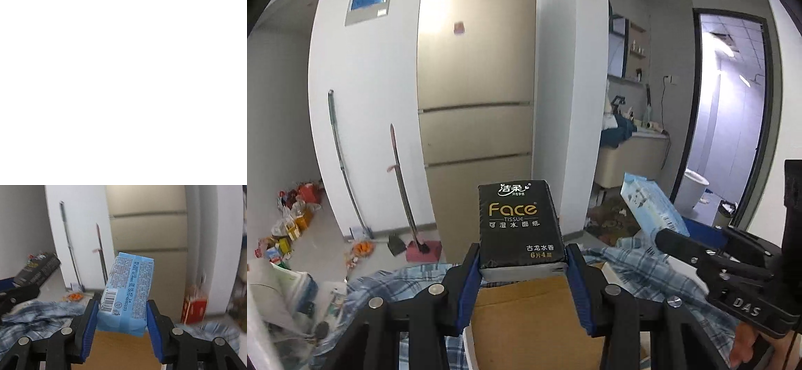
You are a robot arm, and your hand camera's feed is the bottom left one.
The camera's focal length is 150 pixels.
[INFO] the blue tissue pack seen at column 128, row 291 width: 3.9 cm
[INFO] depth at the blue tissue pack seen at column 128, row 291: 12.6 cm
